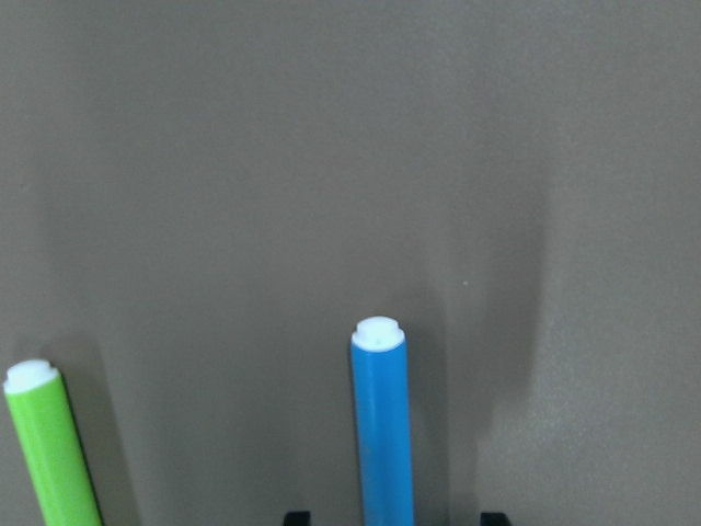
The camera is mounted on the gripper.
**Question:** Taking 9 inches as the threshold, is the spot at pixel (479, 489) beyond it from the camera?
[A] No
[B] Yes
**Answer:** A

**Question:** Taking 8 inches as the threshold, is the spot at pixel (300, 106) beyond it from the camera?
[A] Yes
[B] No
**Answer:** B

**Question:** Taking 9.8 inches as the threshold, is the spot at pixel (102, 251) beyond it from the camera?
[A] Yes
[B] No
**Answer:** B

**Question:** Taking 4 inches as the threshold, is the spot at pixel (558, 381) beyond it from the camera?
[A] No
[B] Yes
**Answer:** B

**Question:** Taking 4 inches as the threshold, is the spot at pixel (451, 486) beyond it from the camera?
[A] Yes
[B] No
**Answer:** A

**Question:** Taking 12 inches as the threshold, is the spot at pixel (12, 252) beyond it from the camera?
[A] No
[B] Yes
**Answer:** A

